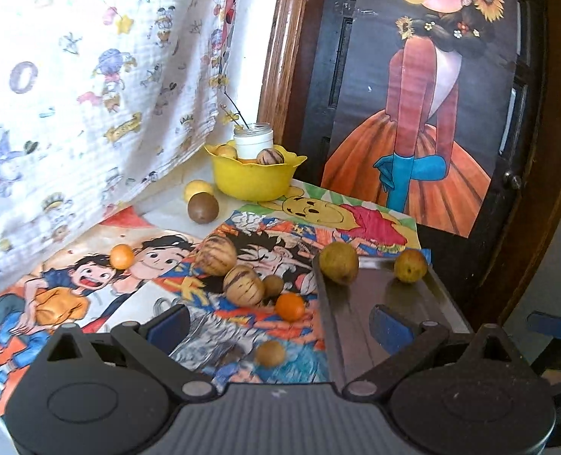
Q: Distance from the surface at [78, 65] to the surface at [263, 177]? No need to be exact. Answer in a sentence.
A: The 3D distance between the surface at [263, 177] and the surface at [78, 65] comes to 392 millimetres.
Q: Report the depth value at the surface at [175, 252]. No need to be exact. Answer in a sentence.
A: Relative to the camera, the surface at [175, 252] sits at a depth of 391 millimetres.
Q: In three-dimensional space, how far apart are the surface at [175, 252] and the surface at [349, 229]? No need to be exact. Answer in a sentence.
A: The surface at [175, 252] and the surface at [349, 229] sit about 339 millimetres from each other.
